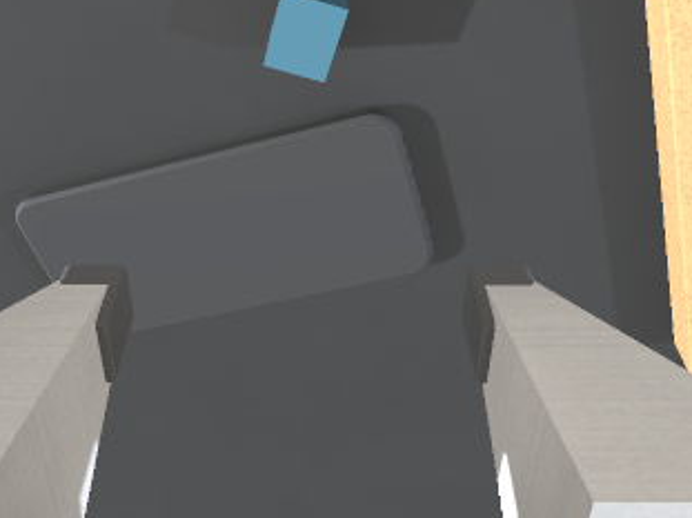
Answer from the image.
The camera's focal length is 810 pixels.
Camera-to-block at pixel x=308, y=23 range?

about 225 millimetres

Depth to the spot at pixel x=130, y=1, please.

about 246 millimetres

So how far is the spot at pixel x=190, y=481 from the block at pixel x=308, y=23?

about 251 millimetres

